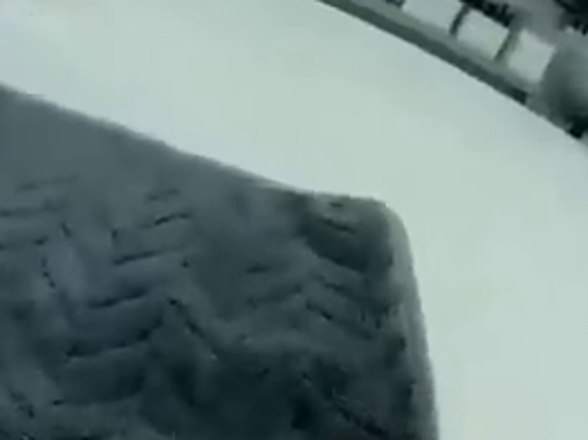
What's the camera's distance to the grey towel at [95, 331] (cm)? The camera is 13.1 centimeters from the grey towel at [95, 331].
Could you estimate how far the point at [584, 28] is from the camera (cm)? The depth is 216.0 centimeters.
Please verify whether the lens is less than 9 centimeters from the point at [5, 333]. No
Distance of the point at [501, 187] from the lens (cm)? It's about 40.1 centimeters away.
